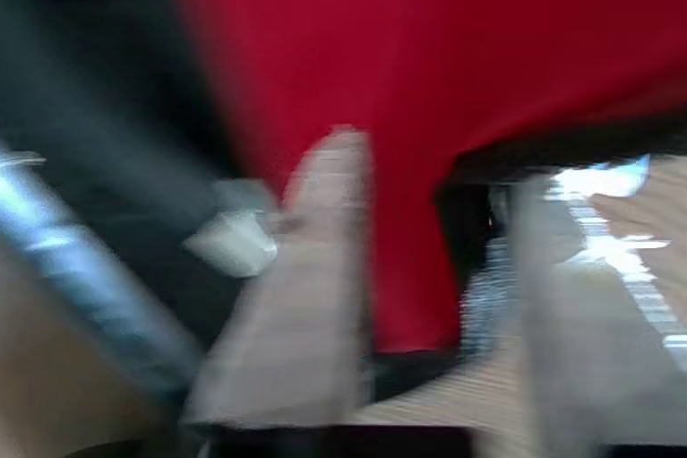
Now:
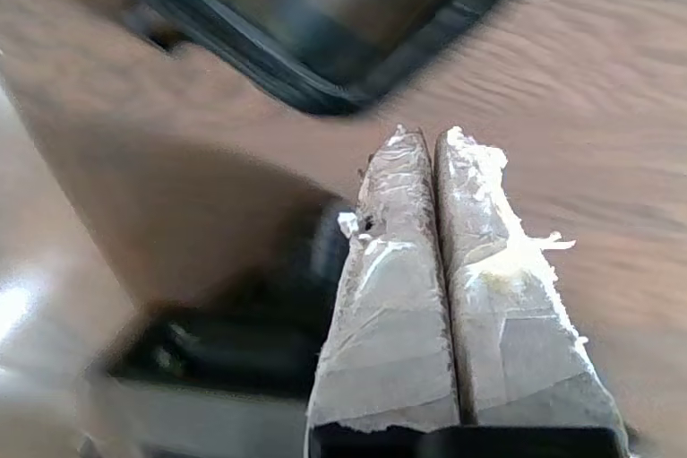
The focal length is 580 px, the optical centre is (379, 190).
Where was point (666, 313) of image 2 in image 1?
out of view
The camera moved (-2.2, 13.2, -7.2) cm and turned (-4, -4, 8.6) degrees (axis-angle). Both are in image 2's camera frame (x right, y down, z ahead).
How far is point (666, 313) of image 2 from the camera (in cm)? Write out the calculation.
Match in image 1: out of view, so can't triangulate
Depth by eye ≈ 57.2 cm
